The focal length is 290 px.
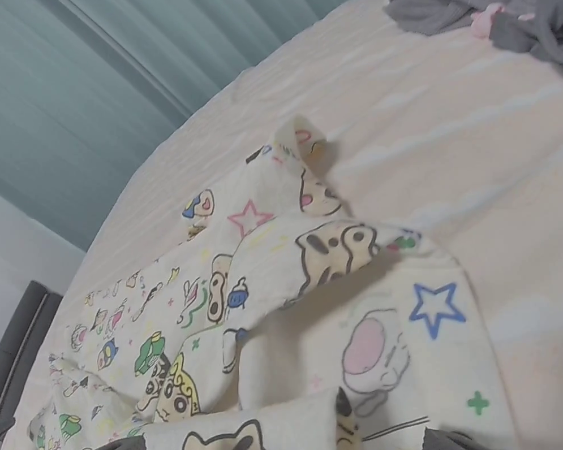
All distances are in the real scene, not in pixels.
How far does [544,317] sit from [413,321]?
0.178 feet

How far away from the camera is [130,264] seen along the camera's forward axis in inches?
18.37

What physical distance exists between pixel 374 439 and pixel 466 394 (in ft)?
0.127

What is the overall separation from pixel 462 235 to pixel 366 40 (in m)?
0.446

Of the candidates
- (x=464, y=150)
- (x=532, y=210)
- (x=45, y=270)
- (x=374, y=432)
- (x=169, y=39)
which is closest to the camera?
(x=374, y=432)

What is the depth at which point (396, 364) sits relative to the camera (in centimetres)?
10.6

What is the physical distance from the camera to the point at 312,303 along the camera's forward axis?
152 millimetres

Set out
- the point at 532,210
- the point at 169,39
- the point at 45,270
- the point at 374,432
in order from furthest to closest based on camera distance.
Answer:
the point at 45,270
the point at 169,39
the point at 532,210
the point at 374,432

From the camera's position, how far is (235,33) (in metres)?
1.226

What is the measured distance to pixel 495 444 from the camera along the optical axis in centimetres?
6.5

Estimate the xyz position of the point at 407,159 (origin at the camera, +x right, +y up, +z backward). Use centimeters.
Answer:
(8.6, 4.8, -19.7)

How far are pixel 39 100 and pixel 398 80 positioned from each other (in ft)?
6.314

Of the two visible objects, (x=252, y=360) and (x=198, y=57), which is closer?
(x=252, y=360)

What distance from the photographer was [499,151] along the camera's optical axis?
15.3 centimetres

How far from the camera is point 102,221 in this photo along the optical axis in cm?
202.2

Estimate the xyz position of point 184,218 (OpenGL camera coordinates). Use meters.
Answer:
(-0.094, 0.008, -0.280)

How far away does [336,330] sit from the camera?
0.452 feet

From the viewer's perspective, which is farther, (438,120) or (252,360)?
(438,120)

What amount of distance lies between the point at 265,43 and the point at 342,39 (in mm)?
859

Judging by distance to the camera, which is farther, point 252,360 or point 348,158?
point 348,158

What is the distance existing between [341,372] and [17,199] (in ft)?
8.771

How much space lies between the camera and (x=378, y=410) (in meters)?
0.096

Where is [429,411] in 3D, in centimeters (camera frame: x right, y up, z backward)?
(5.5, -6.4, -8.4)
